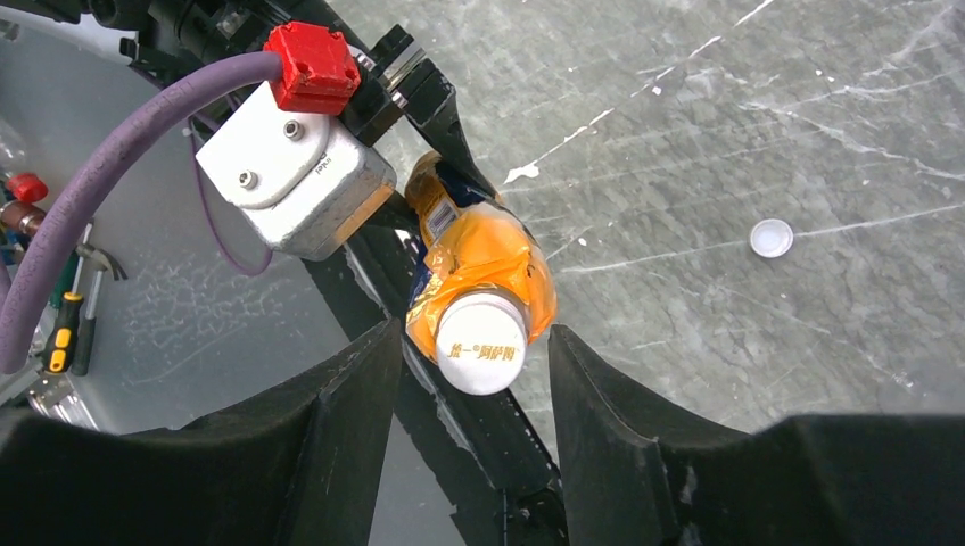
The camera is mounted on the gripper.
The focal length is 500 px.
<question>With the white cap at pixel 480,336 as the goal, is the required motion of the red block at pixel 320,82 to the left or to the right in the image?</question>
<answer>right</answer>
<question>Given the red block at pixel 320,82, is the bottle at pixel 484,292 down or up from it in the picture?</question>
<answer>down</answer>
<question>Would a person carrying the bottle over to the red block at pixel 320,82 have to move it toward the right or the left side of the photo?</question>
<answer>left</answer>
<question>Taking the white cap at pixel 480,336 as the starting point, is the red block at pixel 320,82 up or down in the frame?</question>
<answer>up</answer>
